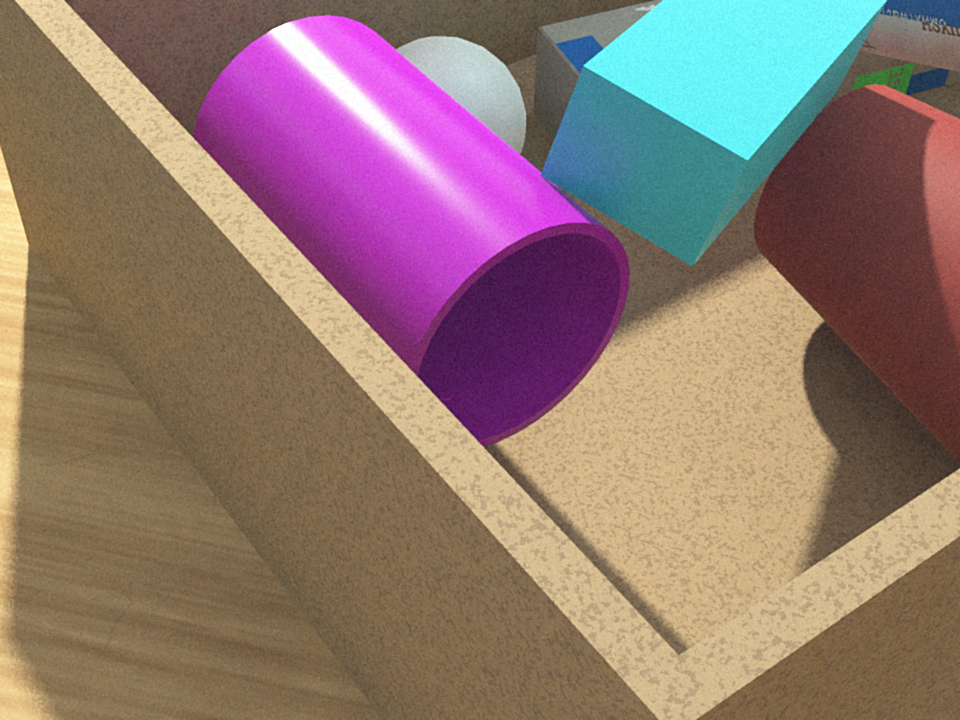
(1) Which one is more in the foreground, pixel (393, 33) or the mug at pixel (419, 219)?
a) pixel (393, 33)
b) the mug at pixel (419, 219)
Solution: b)
(2) Work out how far pixel (64, 34) is from the block at pixel (701, 110).
a) 15.2 cm
b) 8.0 cm
c) 28.8 cm
Solution: a)
(3) How far is the block at pixel (701, 110) from me, looking through this camera?
a) 120.0 cm
b) 31.7 cm
c) 61.6 cm
d) 233.6 cm
Solution: b)
(4) Is pixel (423, 522) nearer the camera than pixel (817, 370), or is it the reverse?
a) pixel (423, 522)
b) pixel (817, 370)
Solution: a)
(5) Give an estimate of the distance between pixel (795, 279) and the mug at pixel (419, 219).
a) 13.3 cm
b) 6.4 cm
Solution: a)
(6) Am I right that pixel (830, 502) is closer to the camera than pixel (510, 621), or not?
a) No
b) Yes
Solution: a)
(7) Estimate how far from the lens pixel (795, 279) is.
a) 40.1 cm
b) 19.2 cm
c) 84.0 cm
Solution: a)
